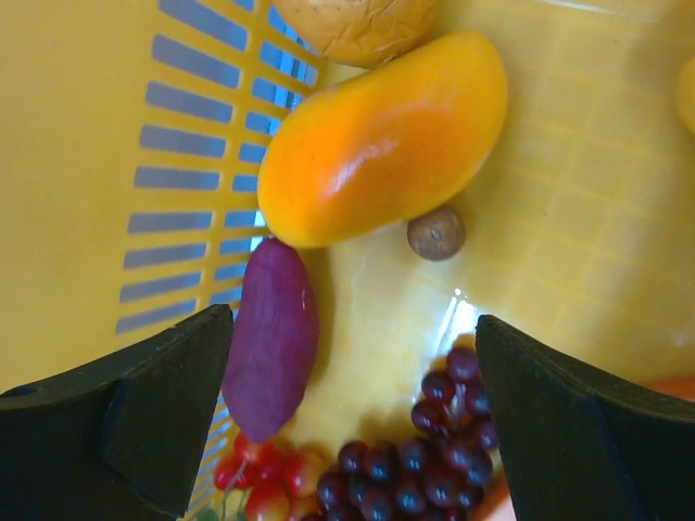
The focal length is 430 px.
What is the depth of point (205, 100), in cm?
16.5
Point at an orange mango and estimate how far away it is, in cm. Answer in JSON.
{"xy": [380, 147], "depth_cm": 16.2}
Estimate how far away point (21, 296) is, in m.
0.13
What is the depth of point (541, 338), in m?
0.20
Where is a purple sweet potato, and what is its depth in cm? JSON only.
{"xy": [272, 358], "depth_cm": 21.5}
